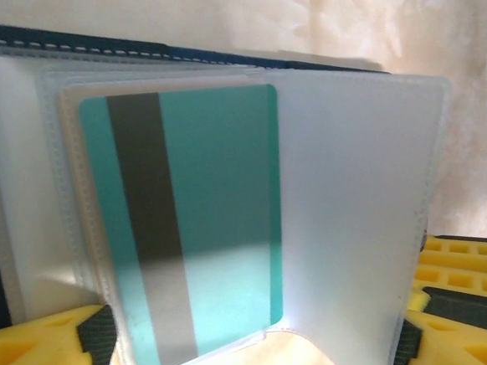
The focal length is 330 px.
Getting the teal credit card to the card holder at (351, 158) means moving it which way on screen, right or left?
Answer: right
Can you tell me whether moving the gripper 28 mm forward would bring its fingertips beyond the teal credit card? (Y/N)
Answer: Y
